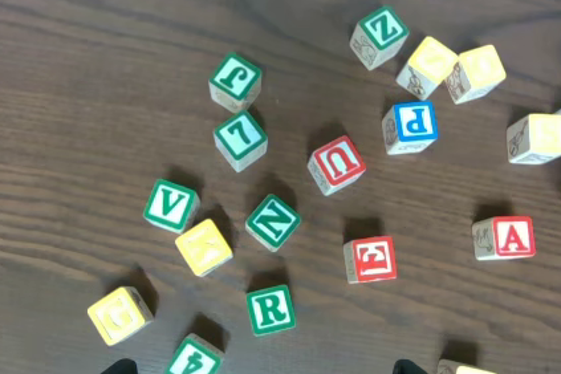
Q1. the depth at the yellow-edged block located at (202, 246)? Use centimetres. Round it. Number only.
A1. 30

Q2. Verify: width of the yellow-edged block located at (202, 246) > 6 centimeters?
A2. No

